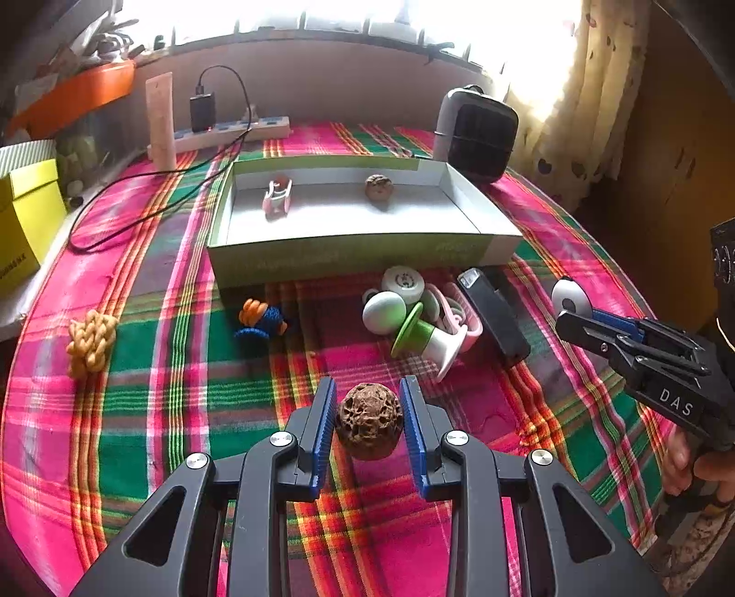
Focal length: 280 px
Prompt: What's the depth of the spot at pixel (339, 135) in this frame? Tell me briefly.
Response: Roughly 42.6 centimeters from the viewpoint.

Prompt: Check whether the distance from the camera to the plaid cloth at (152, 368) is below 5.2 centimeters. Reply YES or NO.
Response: NO.

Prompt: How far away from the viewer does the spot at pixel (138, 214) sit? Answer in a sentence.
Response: The spot at pixel (138, 214) sits about 21.6 centimeters away.

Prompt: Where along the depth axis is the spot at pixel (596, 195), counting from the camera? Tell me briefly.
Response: Depth: 72.6 centimeters.

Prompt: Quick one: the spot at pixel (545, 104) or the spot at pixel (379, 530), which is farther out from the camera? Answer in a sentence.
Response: The spot at pixel (545, 104) is deeper.

